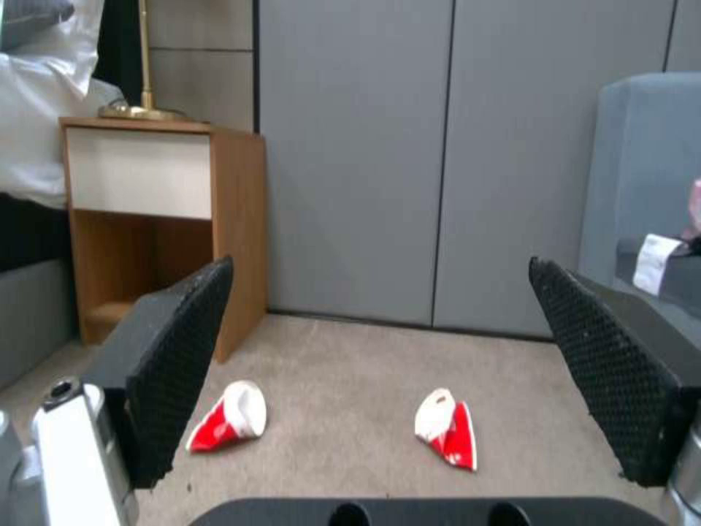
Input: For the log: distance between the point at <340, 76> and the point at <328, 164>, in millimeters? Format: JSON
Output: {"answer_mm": 194}
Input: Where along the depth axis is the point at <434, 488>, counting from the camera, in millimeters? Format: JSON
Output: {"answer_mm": 585}
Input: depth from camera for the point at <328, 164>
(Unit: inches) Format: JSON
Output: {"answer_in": 42.8}
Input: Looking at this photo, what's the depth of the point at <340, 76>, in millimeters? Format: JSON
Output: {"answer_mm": 1027}
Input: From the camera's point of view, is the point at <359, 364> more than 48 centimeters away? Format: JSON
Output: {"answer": true}
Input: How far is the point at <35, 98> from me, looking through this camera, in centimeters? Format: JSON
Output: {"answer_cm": 76.9}
